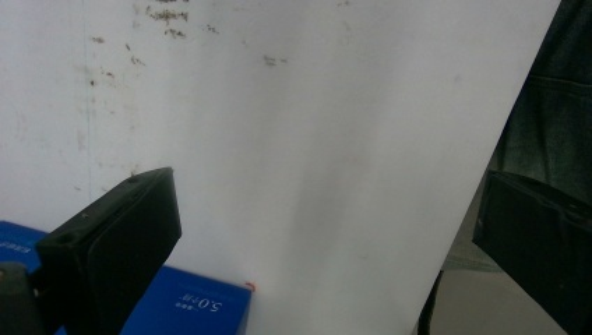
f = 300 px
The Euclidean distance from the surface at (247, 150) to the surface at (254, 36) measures 7.9 cm.
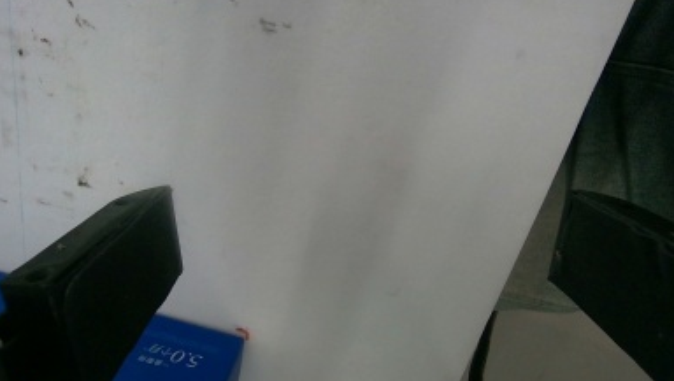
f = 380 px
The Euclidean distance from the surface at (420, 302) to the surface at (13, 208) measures 26.0 cm.
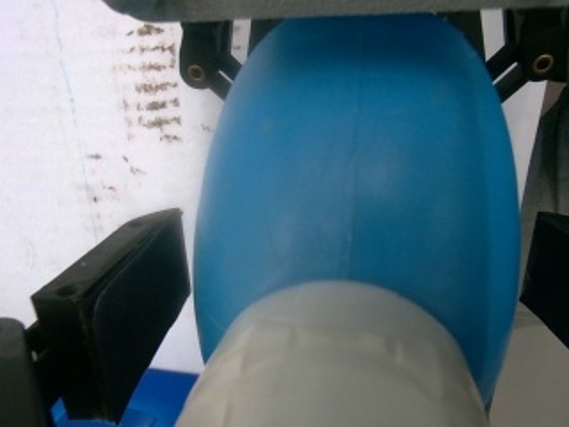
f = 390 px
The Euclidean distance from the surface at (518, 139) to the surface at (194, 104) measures 20.4 cm.
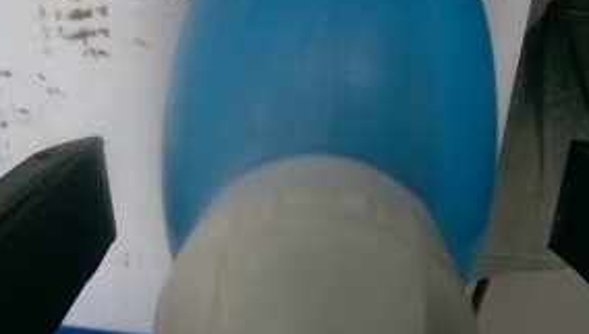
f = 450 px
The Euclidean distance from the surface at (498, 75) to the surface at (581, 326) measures 107.1 cm.
